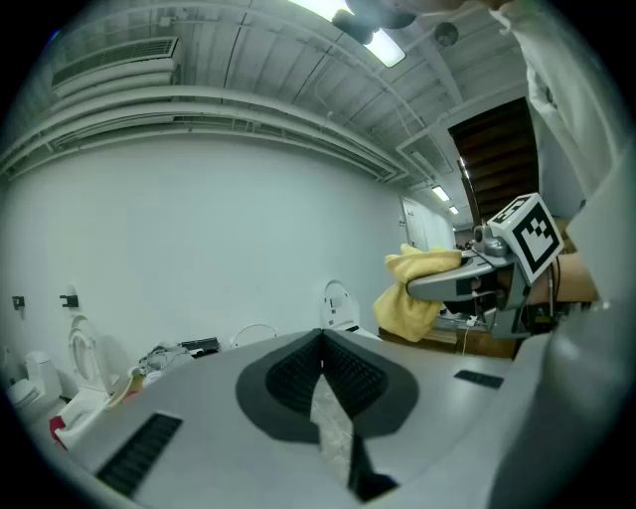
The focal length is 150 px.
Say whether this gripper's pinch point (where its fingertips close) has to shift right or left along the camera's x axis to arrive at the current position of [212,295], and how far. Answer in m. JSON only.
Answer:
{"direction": "left", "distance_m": 0.786}

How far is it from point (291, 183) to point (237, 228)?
70.8 cm

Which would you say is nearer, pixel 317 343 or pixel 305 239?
pixel 317 343

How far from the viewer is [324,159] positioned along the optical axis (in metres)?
1.70

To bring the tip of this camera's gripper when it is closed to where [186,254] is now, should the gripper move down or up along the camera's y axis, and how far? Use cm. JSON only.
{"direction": "up", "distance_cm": 6.0}

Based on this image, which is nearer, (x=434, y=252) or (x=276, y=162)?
(x=434, y=252)

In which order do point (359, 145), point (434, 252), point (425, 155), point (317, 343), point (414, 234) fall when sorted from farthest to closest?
1. point (414, 234)
2. point (425, 155)
3. point (359, 145)
4. point (434, 252)
5. point (317, 343)

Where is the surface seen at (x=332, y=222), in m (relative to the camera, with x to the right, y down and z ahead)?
(0.164, -0.368, 1.604)

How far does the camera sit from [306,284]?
4.422 feet

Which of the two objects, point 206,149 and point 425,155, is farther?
point 425,155

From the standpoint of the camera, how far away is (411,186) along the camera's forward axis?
8.805ft

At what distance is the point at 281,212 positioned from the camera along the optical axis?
1326mm

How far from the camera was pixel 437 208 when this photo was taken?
393.9 cm

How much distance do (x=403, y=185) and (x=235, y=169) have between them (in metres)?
3.09

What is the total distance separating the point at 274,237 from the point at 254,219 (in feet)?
0.75

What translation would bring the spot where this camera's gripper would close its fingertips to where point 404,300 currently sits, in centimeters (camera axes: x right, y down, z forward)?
(11.5, 1.0, 7.9)

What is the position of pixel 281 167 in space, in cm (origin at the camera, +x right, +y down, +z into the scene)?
(-36.3, -90.5, 138.2)

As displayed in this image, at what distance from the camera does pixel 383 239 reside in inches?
80.31

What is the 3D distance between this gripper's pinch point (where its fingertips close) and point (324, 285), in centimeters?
135.4

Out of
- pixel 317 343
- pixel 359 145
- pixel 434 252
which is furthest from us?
pixel 359 145

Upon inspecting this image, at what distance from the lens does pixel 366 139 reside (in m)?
1.40

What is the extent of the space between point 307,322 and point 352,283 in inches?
25.52

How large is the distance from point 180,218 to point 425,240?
4031mm

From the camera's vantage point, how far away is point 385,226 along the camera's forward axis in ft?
6.94

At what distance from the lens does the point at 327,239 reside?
1.53m

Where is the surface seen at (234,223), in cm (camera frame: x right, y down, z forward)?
(-67.2, -26.5, 110.8)

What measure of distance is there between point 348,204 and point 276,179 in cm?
89.6
